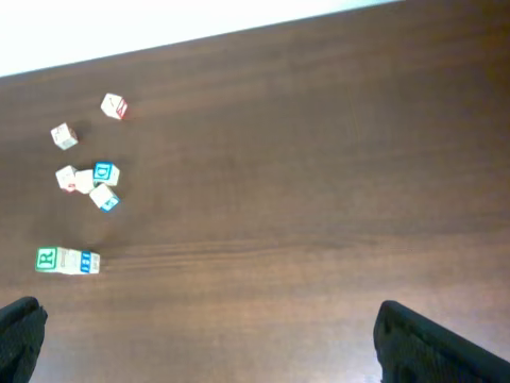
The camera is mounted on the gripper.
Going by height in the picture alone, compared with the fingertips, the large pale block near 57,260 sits higher.
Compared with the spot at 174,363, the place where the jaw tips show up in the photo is higher.
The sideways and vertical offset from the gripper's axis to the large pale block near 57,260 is 195 millimetres left and 194 millimetres down.
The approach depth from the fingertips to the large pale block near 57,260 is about 293 millimetres.
